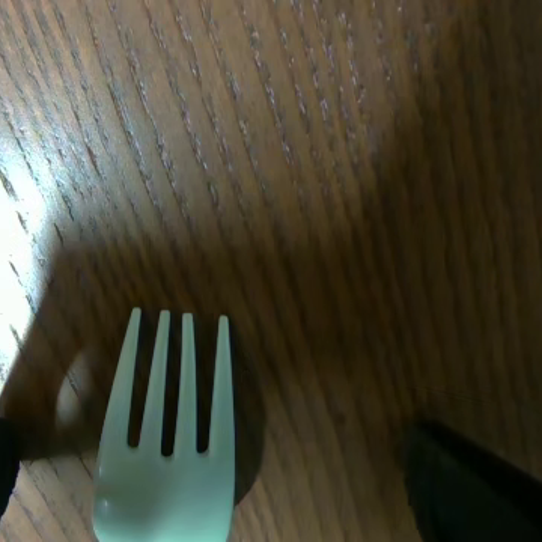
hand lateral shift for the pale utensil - left: 0.7 cm
